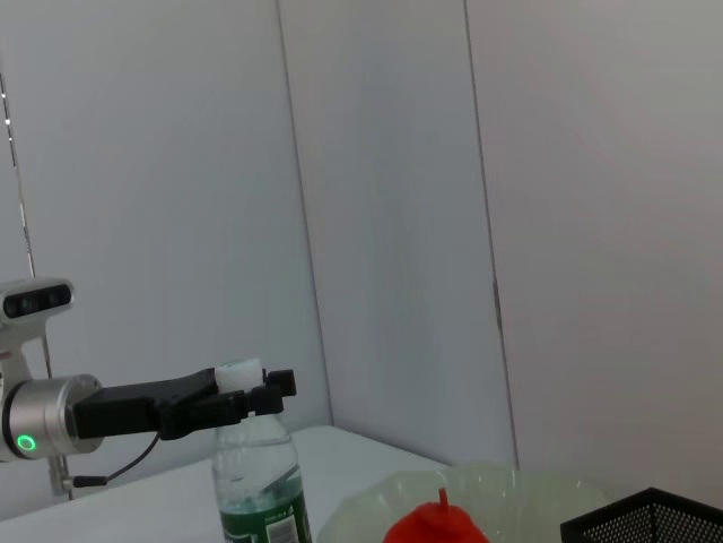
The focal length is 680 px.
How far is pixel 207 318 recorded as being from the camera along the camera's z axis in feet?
3.115

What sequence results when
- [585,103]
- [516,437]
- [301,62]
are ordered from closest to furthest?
[585,103] → [516,437] → [301,62]

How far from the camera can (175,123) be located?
925mm

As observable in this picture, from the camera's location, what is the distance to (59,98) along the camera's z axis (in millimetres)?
844

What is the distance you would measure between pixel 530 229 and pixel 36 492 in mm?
662

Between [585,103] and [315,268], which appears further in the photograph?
[315,268]

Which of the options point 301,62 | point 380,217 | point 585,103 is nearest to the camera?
point 585,103

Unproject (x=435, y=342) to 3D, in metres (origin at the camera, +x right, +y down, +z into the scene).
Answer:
(0.076, 0.080, 0.787)

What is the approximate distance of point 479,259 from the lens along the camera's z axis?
69.9 cm

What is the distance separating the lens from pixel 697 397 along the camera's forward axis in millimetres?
513

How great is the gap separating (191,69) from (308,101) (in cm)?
16.3

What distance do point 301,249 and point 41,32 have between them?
0.434 metres

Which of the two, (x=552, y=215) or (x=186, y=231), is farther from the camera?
(x=186, y=231)

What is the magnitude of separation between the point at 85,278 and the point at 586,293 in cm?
61.0

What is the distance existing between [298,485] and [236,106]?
63.2 cm

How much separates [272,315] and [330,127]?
284mm

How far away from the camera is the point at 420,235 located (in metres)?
0.782

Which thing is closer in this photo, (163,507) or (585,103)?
(585,103)

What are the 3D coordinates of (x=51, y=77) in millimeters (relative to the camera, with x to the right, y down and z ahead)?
(-386, -237, 839)

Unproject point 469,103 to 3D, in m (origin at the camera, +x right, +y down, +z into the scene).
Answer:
(0.099, -0.167, 0.678)

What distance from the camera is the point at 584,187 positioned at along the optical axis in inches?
22.49

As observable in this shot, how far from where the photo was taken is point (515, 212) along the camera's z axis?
2.112ft

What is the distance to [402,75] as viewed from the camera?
2.515ft
